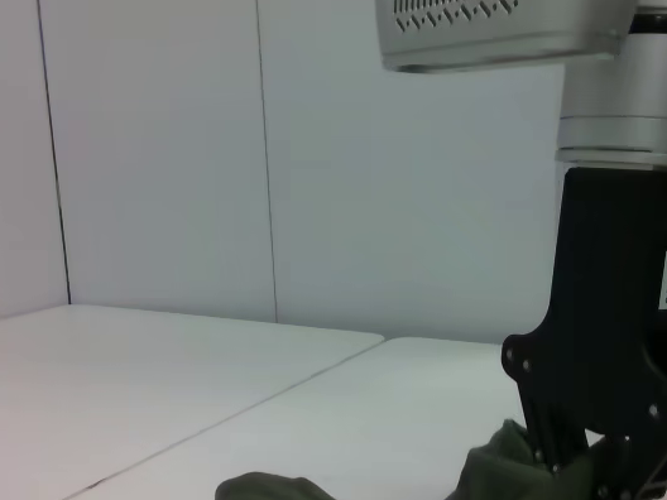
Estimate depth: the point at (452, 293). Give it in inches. 37.4
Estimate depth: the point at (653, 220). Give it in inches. 11.4
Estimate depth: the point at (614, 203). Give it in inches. 11.7
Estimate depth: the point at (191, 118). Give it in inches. 43.3
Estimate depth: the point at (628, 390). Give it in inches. 11.9
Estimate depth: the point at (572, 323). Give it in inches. 12.4
